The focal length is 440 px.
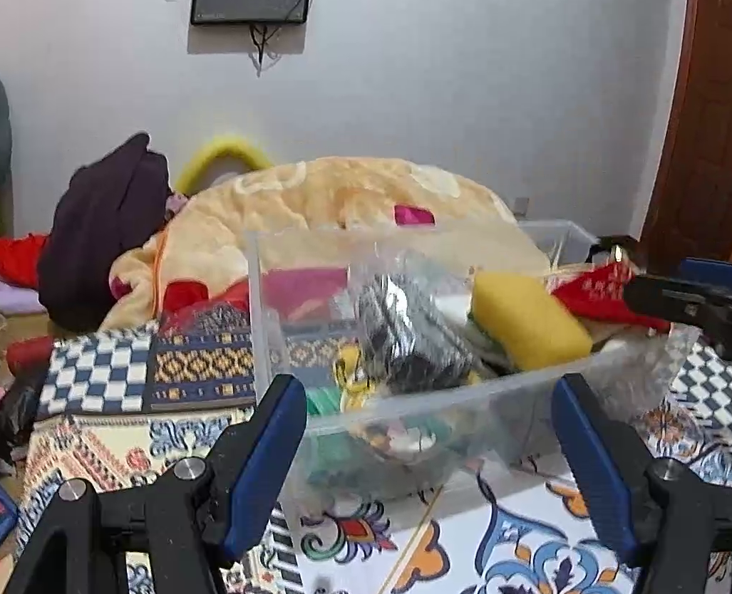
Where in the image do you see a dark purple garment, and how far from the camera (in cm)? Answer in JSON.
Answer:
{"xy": [101, 231], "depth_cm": 69.4}

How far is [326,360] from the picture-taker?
29.2 cm

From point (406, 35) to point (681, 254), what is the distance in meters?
1.760

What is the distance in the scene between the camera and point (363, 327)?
211 millimetres

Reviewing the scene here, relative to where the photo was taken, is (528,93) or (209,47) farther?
(528,93)

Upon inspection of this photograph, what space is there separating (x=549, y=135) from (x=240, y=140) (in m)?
1.338

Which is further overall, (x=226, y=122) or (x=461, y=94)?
(x=461, y=94)

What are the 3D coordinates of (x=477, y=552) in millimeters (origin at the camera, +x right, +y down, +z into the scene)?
(48, 121, 176)

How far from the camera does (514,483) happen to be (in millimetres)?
211

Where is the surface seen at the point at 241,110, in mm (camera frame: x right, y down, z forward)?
(-459, -646, 1409)

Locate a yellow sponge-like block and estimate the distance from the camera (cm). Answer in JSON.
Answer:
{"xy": [529, 321], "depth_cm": 19.2}

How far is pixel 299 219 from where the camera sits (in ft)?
2.595

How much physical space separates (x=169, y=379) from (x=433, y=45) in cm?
159.4

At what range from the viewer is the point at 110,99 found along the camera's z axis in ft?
4.077

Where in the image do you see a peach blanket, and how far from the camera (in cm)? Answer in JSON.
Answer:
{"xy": [358, 209], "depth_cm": 80.5}

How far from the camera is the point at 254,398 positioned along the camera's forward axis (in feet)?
0.862

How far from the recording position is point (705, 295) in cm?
13.5

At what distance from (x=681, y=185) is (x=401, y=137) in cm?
152.1

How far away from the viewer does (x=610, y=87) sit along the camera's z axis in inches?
67.68

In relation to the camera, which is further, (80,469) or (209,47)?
(209,47)

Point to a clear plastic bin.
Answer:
[430, 414]
